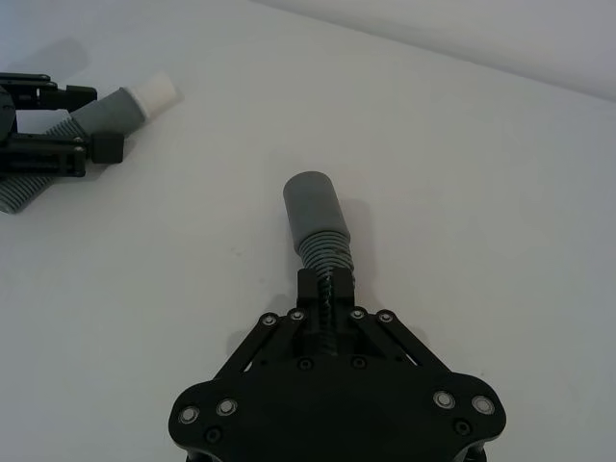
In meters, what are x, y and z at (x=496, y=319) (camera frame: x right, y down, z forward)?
(0.104, 0.049, 0.209)

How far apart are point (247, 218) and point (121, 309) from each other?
0.093 meters

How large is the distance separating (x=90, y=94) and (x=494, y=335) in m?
0.307

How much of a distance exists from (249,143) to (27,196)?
0.500 ft

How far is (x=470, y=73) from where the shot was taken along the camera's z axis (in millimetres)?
312

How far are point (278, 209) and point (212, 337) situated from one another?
0.091 m

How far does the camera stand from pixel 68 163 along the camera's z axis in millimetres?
241

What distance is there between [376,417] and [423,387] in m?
0.018

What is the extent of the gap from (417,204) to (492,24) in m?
0.195

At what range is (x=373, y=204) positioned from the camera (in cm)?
25.2

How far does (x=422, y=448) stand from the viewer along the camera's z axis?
0.095 meters

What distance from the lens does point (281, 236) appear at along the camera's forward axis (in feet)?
0.793

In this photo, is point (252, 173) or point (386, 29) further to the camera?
point (386, 29)

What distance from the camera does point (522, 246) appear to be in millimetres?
232

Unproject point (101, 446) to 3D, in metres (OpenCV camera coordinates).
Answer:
(-0.099, 0.102, 0.177)

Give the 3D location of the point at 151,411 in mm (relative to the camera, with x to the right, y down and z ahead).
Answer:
(-78, 89, 186)

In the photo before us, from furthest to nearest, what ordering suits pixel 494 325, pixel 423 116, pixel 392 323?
1. pixel 423 116
2. pixel 494 325
3. pixel 392 323

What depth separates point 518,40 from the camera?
31.9cm

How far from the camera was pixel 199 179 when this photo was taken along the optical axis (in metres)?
0.270

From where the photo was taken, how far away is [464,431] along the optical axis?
0.331 ft

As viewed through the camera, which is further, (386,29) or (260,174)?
(386,29)

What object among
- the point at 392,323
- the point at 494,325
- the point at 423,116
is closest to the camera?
the point at 392,323

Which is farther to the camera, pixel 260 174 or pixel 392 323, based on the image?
pixel 260 174
